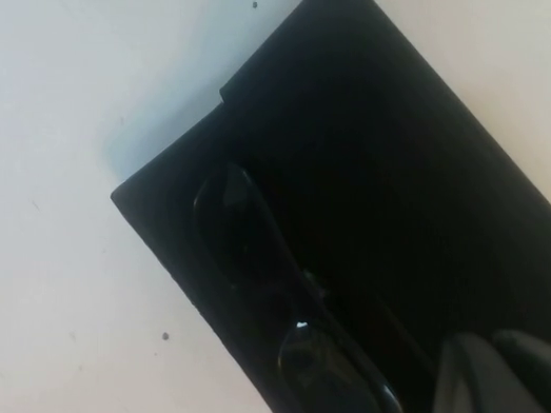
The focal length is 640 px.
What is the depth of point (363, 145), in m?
0.245
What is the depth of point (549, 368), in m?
0.096
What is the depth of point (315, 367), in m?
0.258
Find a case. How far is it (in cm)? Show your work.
Pixel: (386, 242)
Opposite edges: (223, 341), (495, 143)
Size in pixels = sqrt((495 - 223)^2 + (341 - 143)^2) = 336 px
Actual size: about 13.0 cm
Depth = focal length * actual size / size in pixels = 640 * 13.0 / 336 = 24.8 cm
